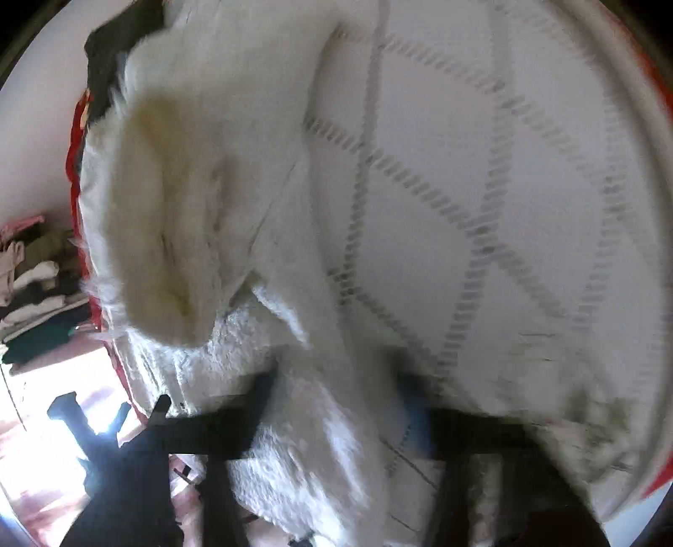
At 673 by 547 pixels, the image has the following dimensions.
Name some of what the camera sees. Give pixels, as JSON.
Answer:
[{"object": "bedsheet", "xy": [526, 189]}]

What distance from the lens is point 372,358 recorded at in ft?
0.352
